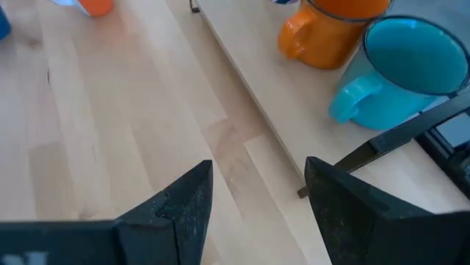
In 'from the camera, the blue mug near (407, 69) is on the ___ of the handle near (297, 24)', which option is incorrect, left or right? Answer: left
Is the strip of image to the left of the blue mug near (407, 69) narrower than the strip to its right? Answer: no
